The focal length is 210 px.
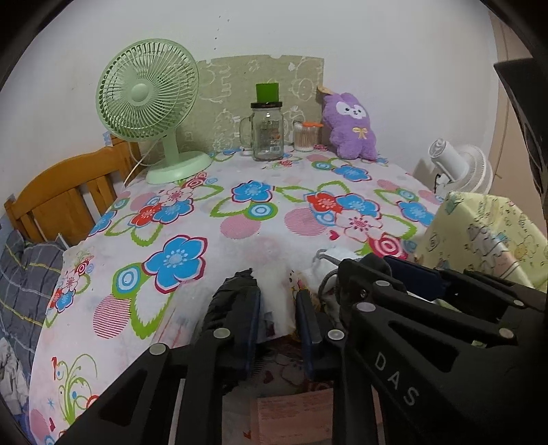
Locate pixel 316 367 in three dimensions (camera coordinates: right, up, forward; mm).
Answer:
(14, -45, 63)

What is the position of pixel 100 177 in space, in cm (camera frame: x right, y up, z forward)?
(-56.8, 20.2, 48.3)

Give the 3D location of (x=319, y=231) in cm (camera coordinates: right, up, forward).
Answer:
(5.6, 1.0, 26.7)

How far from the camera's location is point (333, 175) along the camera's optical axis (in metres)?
0.407

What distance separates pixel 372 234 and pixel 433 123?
756mm

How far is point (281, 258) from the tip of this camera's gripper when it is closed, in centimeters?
10.2

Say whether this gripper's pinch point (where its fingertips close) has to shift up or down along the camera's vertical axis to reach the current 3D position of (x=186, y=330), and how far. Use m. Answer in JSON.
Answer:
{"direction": "down", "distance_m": 0.038}

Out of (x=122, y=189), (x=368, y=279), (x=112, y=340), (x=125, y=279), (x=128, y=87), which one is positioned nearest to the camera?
(x=368, y=279)

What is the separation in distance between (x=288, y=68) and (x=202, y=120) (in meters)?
0.286

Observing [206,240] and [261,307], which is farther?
[206,240]

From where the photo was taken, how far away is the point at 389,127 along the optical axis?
0.591 meters

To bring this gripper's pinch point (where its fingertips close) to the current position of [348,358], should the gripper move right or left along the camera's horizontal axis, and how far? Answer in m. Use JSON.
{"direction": "right", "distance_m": 0.025}

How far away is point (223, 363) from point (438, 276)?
126mm

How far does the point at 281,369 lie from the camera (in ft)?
0.456

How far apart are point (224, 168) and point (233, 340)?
43.6cm

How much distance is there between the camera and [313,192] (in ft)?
1.141

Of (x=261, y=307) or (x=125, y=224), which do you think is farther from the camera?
(x=125, y=224)

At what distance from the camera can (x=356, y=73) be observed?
1.519 feet

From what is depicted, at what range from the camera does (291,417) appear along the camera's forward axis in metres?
0.103

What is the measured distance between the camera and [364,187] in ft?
1.206

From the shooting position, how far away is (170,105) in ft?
0.969

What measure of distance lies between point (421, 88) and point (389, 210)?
2.111 feet

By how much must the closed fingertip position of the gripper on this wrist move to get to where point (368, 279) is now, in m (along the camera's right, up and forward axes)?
(0.051, 0.013, -0.024)

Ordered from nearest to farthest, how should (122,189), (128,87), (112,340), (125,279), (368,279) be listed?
1. (368,279)
2. (112,340)
3. (125,279)
4. (128,87)
5. (122,189)

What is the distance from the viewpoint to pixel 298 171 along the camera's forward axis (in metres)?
0.421

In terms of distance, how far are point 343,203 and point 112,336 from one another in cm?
35.7

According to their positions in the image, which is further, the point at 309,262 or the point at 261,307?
the point at 309,262
